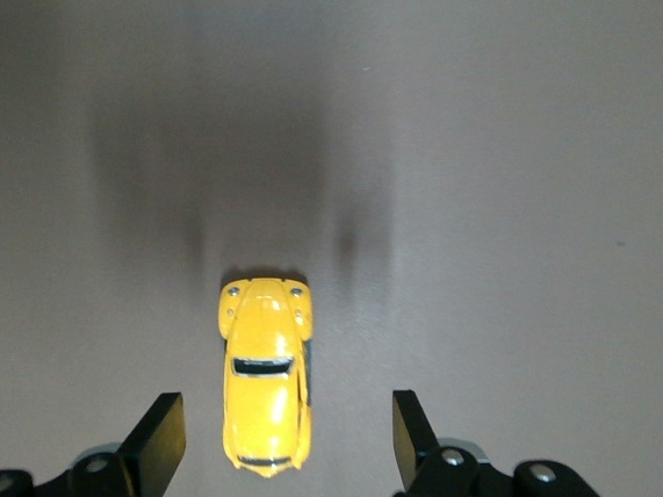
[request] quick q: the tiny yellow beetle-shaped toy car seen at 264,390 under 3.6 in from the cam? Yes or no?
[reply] No
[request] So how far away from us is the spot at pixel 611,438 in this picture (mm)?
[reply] 249 mm
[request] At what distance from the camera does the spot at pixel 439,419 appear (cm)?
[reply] 24.4 cm
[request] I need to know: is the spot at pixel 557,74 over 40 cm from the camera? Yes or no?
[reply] No
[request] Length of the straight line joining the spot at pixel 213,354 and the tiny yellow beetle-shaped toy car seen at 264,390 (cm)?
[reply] 5.0 cm
